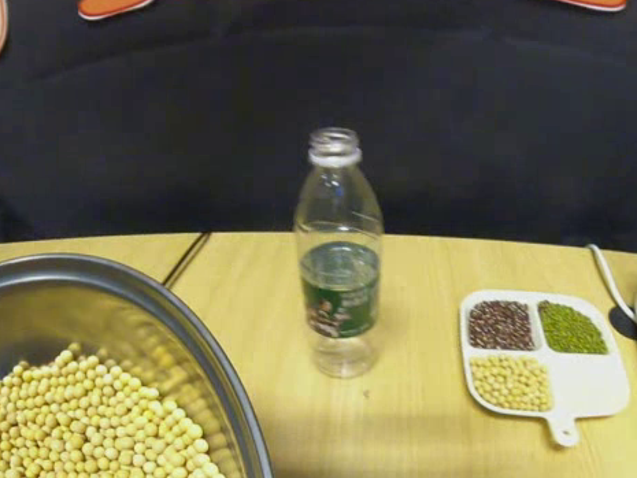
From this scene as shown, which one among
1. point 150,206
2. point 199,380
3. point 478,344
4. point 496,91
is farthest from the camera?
point 150,206

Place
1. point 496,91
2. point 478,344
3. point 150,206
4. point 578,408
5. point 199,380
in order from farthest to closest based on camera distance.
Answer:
point 150,206 > point 496,91 > point 478,344 > point 578,408 > point 199,380

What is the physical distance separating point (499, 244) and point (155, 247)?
45.9 cm

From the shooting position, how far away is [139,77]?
20.84 inches

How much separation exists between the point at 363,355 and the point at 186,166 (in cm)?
41.7

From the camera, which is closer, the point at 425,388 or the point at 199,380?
the point at 199,380

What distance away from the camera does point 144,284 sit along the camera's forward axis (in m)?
0.163

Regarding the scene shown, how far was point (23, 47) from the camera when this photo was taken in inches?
19.23

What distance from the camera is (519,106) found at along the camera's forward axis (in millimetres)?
488

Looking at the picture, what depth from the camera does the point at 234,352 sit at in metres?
0.399

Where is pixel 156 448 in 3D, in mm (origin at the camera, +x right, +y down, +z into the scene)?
(-75, 104, 168)

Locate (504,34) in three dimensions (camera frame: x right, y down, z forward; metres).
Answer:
(0.212, -0.289, 0.438)

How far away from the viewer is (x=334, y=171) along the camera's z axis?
27.2 cm

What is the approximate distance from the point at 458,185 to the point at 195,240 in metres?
0.361

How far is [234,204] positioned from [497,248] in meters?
0.374

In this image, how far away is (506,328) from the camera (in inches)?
15.12

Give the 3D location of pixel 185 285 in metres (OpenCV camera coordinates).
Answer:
(-0.156, 0.058, 0.497)

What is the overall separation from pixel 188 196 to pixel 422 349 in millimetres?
436

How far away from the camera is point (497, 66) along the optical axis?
1.523 feet

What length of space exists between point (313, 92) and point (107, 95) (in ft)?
0.947

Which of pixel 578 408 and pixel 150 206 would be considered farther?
pixel 150 206

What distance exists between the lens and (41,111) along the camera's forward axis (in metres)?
0.565

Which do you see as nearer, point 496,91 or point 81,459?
point 81,459
